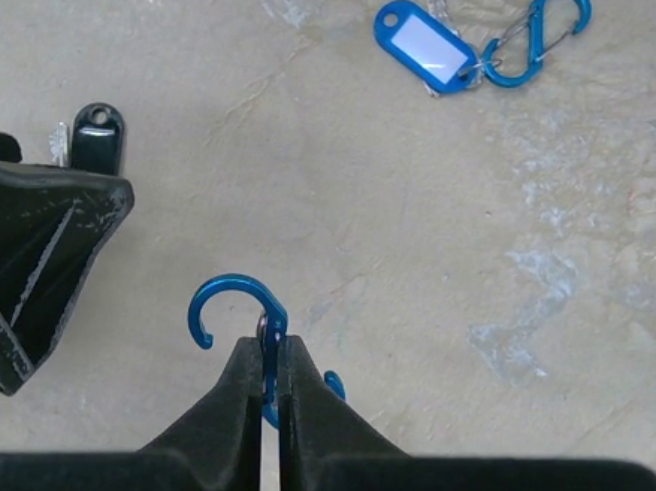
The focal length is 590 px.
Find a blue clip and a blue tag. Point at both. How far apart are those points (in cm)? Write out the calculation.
Blue clip: at (532, 18), depth ≈ 24.2 cm
Blue tag: at (407, 32), depth ≈ 24.5 cm
Gap across the image ≈ 5.2 cm
Depth gap = 24.5 - 24.2 = 0.3 cm
Straight-line distance = √(gap across the image² + depth gap²) = √(5.2² + 0.3²) = 5.2 cm
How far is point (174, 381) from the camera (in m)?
0.262
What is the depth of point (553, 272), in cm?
24.9
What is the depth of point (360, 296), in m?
0.255
